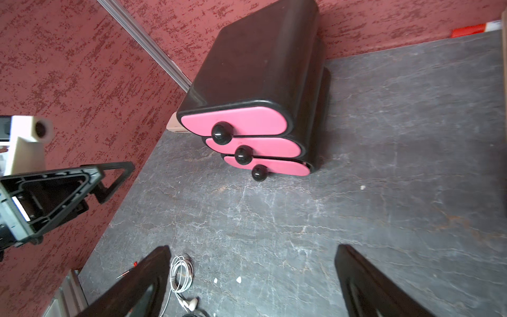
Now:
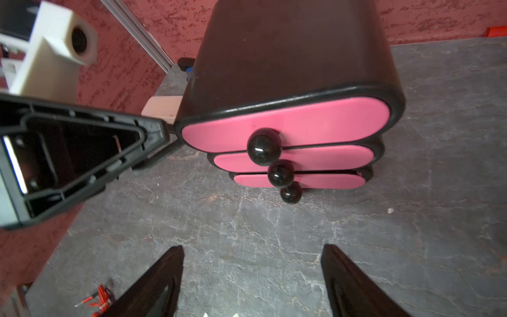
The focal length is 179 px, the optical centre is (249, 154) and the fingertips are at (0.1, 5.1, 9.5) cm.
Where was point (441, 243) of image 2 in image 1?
[401, 209]
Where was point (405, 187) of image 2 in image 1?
[376, 167]
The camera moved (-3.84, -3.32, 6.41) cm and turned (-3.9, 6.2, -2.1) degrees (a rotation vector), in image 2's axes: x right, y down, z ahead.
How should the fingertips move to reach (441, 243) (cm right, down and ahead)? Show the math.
In image 1: (401, 209)
Lens distortion: small
Corrected for the turn = (401, 209) rotated by (3.9, -6.2, 2.1) degrees = (366, 197)
Disparity in x = 366 - 441 = -75 px
Pixels from centre = 366 - 249 = 117 px
Depth = (focal length * move right - pixels from centre * move ahead) / disparity = (179 * (-3.84) - 117 * 6.41) / (-75) = (-687.36 - 749.97) / (-75) = -1437.33 / (-75) = 19.2 cm
Right of the camera ~ 20.7 cm
Down from the camera ~ 8.9 cm
Offset = (right, down, depth) - fingertips = (20.7, 8.9, 19.2) - (0.1, 5.1, 9.5) = (20.6, 3.8, 9.7) cm
If I closed now, would that point be between the fingertips? no
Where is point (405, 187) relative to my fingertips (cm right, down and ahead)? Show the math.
In image 1: (376, 167)
Lens distortion: small
Corrected for the turn = (376, 167) rotated by (3.9, -6.2, 2.1) degrees = (348, 158)
Disparity in x = 348 - 405 = -57 px
Pixels from centre = 348 - 249 = 99 px
Depth = (focal length * move right - pixels from centre * move ahead) / disparity = (179 * (-3.84) - 99 * 6.41) / (-57) = (-687.36 - 634.59) / (-57) = -1321.95 / (-57) = 23.2 cm
Right of the camera ~ 20.4 cm
Down from the camera ~ 4.0 cm
Offset = (right, down, depth) - fingertips = (20.4, 4.0, 23.2) - (0.1, 5.1, 9.5) = (20.3, -1.1, 13.7) cm
If I closed now, would that point be between the fingertips? no
